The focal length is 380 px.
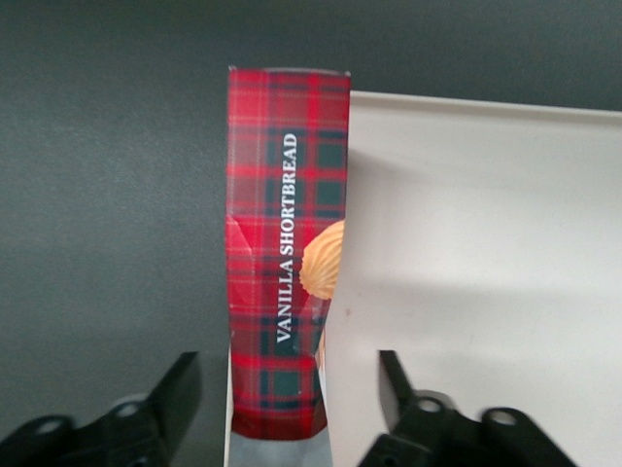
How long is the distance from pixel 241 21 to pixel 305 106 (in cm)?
13.4

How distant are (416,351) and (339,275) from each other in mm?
66

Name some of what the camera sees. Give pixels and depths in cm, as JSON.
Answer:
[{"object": "red cookie box", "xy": [277, 195], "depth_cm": 12.7}, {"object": "tray", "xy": [485, 244], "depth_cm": 23.1}]

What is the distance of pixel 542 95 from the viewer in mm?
234

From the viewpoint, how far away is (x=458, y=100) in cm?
23.0

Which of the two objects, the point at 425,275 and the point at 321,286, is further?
the point at 425,275

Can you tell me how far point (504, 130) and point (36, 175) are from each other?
28.0cm

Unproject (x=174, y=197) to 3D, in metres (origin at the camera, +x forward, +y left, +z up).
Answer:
(0.221, 0.082, 0.024)

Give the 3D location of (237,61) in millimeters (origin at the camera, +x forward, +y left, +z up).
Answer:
(223, 45, 105)

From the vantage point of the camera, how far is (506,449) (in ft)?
0.291

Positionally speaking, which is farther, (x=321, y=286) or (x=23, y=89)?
(x=23, y=89)

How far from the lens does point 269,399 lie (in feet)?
0.416

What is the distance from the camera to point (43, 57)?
8.47 inches

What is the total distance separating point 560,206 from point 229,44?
0.225 meters

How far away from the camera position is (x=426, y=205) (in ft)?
0.752

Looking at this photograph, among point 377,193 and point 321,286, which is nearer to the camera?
point 321,286

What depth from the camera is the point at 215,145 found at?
8.75 inches

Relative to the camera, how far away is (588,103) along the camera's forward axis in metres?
0.236
